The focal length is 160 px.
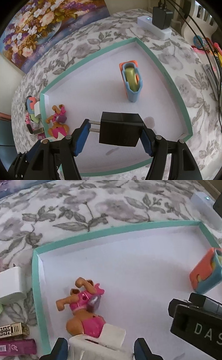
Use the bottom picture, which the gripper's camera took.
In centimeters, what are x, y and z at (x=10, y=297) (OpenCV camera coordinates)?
(-13.4, 3.2, 17.5)

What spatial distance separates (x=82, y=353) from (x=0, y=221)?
33.6 centimetres

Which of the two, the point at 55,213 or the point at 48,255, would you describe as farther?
the point at 55,213

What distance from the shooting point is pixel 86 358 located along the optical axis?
0.098m

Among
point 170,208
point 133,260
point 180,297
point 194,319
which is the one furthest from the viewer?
point 170,208

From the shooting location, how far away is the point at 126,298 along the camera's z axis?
0.646 ft

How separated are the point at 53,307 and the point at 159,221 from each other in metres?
0.201

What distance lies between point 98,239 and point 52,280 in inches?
3.48

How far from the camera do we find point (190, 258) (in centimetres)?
23.7

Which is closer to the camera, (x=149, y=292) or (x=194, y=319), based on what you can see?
(x=194, y=319)

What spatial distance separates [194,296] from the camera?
154mm

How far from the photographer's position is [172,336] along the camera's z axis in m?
0.175

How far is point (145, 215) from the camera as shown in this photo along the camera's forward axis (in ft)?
0.927

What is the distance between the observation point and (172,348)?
167 mm

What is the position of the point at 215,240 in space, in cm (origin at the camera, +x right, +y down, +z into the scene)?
(18.5, -6.3, 23.1)

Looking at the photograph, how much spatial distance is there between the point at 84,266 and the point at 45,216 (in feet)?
0.478

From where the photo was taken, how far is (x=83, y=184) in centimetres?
33.6

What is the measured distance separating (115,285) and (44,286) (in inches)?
3.82

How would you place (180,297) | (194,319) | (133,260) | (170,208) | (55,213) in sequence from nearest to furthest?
(194,319) → (180,297) → (133,260) → (55,213) → (170,208)

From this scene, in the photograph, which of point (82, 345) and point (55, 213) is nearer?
point (82, 345)

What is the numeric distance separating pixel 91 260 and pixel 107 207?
133mm

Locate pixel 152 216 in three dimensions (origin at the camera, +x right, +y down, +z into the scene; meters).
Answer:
(0.080, -0.106, 0.283)

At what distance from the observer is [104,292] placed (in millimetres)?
199
